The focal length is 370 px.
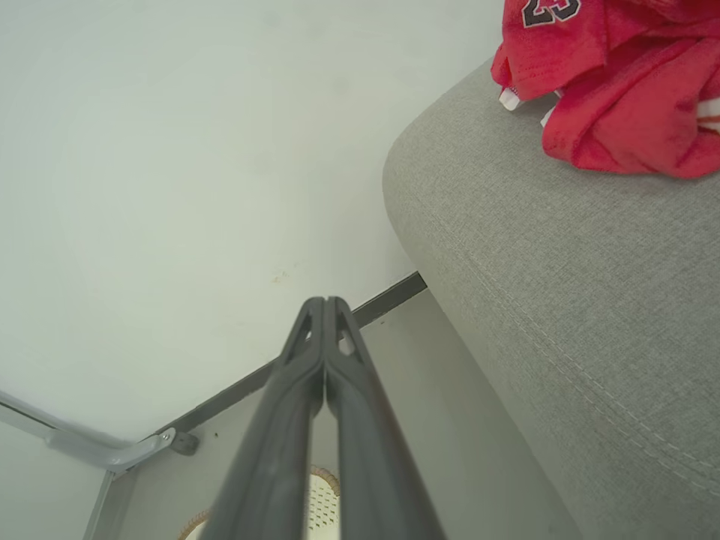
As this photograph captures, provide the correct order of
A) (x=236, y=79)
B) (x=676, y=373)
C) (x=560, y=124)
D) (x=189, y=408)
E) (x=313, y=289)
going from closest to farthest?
(x=676, y=373) < (x=560, y=124) < (x=236, y=79) < (x=313, y=289) < (x=189, y=408)

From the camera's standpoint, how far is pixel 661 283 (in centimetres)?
18.5

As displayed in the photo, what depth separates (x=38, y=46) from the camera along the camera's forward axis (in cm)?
43.3

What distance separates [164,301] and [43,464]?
48.6 cm

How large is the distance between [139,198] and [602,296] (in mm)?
608

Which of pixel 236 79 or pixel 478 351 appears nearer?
pixel 478 351

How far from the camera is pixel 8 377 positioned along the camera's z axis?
0.689 meters

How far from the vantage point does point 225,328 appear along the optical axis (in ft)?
2.373

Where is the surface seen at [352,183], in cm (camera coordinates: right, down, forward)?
(-1.1, -14.2, 61.1)

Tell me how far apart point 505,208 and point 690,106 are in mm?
117

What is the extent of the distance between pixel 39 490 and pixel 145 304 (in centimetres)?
47.8

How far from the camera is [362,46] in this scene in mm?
507

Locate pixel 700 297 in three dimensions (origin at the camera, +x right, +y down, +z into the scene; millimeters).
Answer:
(160, 13, 171)

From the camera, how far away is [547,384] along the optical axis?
21.5 centimetres

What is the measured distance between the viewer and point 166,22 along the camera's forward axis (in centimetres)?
45.1

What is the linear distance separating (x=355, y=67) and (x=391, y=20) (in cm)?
7.2

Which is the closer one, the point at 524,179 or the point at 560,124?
the point at 560,124

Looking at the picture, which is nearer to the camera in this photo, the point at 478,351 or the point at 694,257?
the point at 694,257

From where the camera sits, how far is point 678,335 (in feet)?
0.558

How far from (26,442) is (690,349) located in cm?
107.6

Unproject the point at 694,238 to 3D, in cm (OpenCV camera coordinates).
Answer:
(16.7, -1.6, 18.5)

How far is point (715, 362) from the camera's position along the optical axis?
15.6 centimetres

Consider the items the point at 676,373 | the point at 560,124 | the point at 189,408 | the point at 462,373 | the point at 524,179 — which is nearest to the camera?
the point at 676,373
